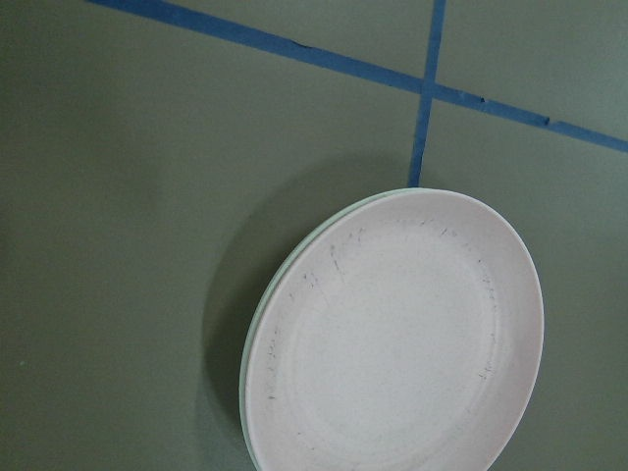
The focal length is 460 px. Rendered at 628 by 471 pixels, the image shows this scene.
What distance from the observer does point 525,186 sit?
36.3 cm

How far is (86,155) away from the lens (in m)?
0.22

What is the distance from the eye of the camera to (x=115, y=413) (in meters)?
0.25

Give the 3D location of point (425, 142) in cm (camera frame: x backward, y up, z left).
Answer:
(-31.2, 6.5, -7.6)

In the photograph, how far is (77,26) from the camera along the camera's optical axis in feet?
0.70

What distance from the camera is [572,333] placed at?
1.380 ft

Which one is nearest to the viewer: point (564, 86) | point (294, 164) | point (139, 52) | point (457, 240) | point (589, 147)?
point (139, 52)

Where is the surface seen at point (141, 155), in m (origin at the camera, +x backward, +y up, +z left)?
(-0.234, 0.042, 0.088)

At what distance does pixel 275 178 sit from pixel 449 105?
0.456ft

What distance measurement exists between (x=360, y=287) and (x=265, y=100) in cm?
12.7

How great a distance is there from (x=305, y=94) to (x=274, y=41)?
0.03 m

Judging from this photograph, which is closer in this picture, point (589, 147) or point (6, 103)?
point (6, 103)

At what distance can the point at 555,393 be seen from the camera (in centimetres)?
42.3

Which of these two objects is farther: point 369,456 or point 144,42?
point 369,456

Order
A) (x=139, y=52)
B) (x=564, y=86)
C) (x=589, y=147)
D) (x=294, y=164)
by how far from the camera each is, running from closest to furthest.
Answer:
(x=139, y=52), (x=294, y=164), (x=564, y=86), (x=589, y=147)

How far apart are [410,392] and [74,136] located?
10.37 inches

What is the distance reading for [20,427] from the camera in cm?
22.8

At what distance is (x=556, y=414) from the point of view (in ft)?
1.41

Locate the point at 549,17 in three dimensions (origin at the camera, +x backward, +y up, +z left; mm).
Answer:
(-345, 168, -179)

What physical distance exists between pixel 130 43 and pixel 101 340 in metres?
0.15

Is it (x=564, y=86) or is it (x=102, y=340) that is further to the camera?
(x=564, y=86)

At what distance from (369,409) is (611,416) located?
32.7cm

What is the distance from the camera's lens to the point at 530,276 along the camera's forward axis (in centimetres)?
32.8
